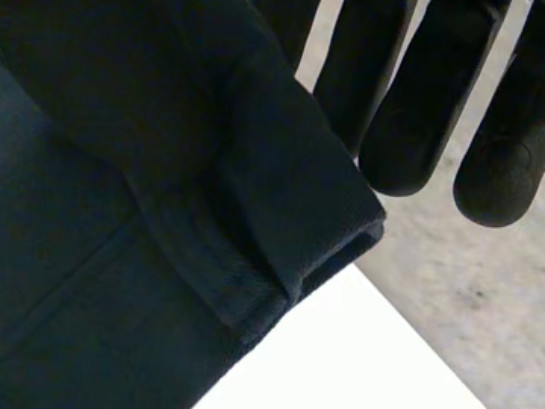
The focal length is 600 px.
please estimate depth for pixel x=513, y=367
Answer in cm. 56.9 cm
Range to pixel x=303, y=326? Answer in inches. 19.4 in
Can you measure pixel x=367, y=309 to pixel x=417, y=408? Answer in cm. 11.4 cm
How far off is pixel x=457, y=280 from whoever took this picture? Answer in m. 0.595 m
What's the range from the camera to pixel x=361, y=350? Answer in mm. 521 mm
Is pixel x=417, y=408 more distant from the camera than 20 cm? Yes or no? yes
